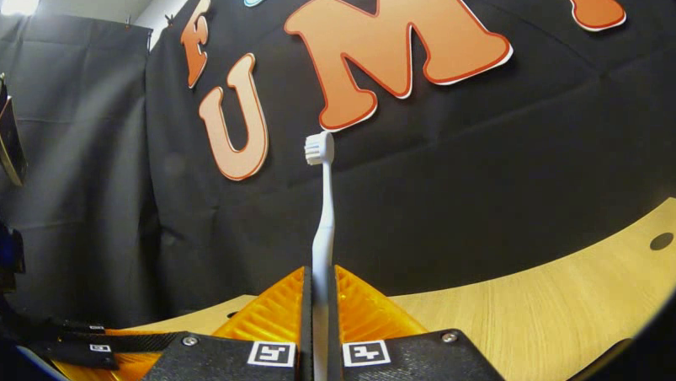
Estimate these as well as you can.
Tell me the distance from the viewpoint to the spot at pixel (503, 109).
I'd say 32 cm.
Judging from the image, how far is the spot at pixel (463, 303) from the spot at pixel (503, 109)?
It comes to 33 cm.
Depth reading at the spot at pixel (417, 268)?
Roughly 46 cm from the viewpoint.
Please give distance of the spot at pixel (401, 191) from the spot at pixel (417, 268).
Roughly 16 cm.
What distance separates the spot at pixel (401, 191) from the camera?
45 cm from the camera.
